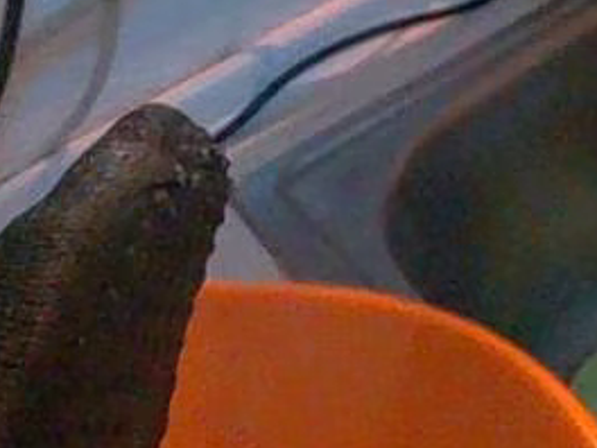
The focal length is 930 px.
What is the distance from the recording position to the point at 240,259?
0.405 meters

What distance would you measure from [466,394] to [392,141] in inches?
9.43

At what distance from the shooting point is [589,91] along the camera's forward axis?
0.454m

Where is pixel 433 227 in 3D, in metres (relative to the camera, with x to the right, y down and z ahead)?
(0.060, 0.002, 0.414)

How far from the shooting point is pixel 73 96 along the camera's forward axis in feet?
1.545

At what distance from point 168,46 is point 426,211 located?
0.539ft

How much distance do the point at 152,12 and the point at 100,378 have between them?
413 mm

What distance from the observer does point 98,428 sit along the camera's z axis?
0.076 m

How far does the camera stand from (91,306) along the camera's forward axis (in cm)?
7.6

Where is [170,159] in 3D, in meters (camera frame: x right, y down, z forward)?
(-0.012, -0.006, 0.093)

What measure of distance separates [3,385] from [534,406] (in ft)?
0.431

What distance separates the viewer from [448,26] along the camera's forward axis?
49.6 cm

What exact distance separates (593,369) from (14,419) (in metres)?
0.433

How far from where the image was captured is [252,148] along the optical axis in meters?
0.477

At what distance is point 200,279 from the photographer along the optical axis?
99mm

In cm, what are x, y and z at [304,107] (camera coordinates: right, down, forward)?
(0.3, -6.2, 48.9)

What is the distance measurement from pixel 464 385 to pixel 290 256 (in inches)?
7.42

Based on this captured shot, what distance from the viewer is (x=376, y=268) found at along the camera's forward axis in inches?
14.21
